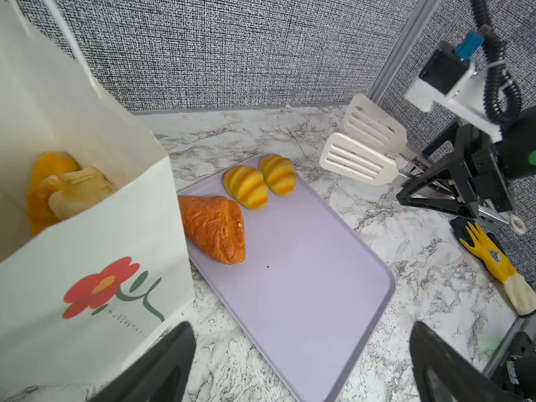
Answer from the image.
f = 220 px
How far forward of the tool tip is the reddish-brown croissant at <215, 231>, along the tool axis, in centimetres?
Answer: About 22.4 cm along the axis.
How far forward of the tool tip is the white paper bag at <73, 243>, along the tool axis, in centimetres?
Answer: About 1.9 cm along the axis.
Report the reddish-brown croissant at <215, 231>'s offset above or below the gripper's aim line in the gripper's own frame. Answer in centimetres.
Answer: You'd move 9.6 cm down.
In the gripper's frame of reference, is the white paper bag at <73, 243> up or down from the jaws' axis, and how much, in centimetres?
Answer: It's 3.1 cm up.
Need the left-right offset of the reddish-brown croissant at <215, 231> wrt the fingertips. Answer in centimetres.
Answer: Maybe 12.2 cm to the left.
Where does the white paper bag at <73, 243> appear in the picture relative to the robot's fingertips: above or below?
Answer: In the picture, the white paper bag at <73, 243> is above the robot's fingertips.
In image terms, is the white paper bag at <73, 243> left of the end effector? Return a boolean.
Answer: True
